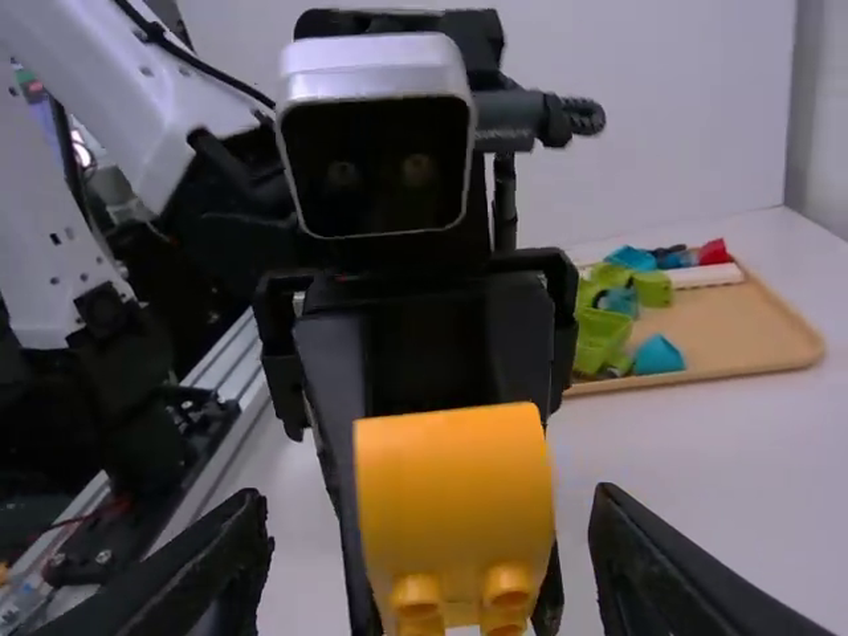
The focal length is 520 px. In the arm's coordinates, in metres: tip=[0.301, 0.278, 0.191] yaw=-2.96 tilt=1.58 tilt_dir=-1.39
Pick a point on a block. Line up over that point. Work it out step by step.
Block: at (453, 497)
Going straight down, the gripper lands at: (429, 514)
Offset right in the image ≈ 0.006 m
Offset up in the image ≈ -0.008 m (as if seen from straight overhead; perspective puts the point's pixel above the landing spot)
Image right, in the arm's axes = (cos(yaw), sin(yaw)) = (cos(-2.96), sin(-2.96)) = (-0.984, -0.181)
Image up, in the arm's axes = (-sin(yaw), cos(yaw)) = (0.181, -0.984)
Move = offset right · image right + offset up · image up = 0.006 · (-0.984, -0.181) + (-0.008) · (0.181, -0.984) = (-0.007, 0.007) m
Goal = tip + move = (0.301, 0.278) + (-0.007, 0.007) = (0.294, 0.285) m
Length of the move = √((-0.007)² + 0.007²) = 0.010 m
Lined up to begin with (within 0.02 m)? 0.010 < 0.02, so yes
